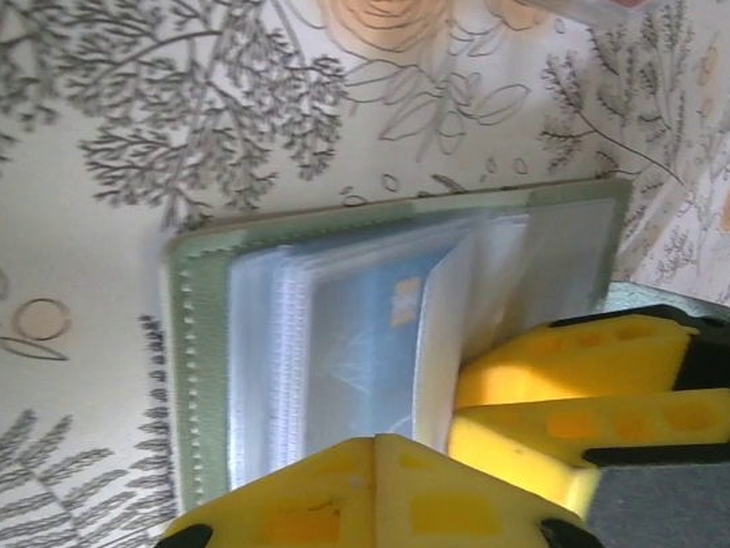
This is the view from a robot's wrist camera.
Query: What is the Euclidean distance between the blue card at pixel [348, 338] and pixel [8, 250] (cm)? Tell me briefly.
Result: roughly 6.5 cm
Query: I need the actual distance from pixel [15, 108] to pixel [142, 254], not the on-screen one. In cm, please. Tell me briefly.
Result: 2.8 cm or so.
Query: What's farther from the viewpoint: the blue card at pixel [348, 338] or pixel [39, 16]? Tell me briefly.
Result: the blue card at pixel [348, 338]
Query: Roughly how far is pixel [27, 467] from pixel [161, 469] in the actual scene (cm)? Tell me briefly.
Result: The distance is about 2.4 cm.
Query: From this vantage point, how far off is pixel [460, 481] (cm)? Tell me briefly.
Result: I'd estimate 7.3 cm.
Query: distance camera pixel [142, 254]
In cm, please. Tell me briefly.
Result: I'd say 8.9 cm.
